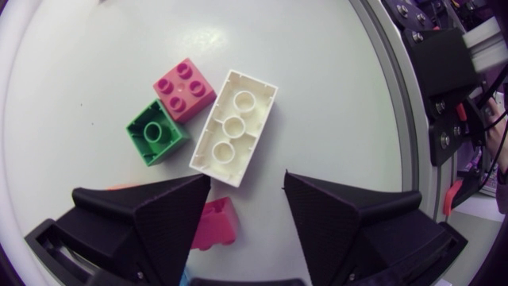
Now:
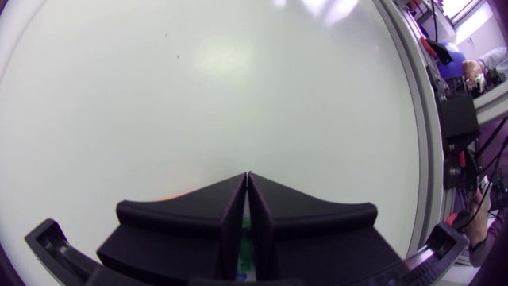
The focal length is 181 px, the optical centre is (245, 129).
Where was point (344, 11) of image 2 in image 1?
out of view
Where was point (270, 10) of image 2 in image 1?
[151, 26]
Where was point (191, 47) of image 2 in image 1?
[97, 108]
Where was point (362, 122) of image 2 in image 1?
[280, 116]
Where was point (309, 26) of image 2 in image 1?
[195, 19]
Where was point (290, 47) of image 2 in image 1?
[171, 62]
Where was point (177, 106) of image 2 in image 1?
[104, 166]
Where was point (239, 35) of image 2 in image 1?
[126, 76]
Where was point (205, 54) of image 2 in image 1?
[107, 111]
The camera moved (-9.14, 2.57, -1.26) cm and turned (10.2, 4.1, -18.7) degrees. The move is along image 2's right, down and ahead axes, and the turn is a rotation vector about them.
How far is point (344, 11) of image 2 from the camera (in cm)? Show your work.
Same point in image 1: out of view, so can't triangulate
Depth ≈ 18.1 cm
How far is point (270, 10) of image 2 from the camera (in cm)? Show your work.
Same point in image 1: (151, 26)
Lens distortion: too large to triangulate
Depth ≈ 15.6 cm
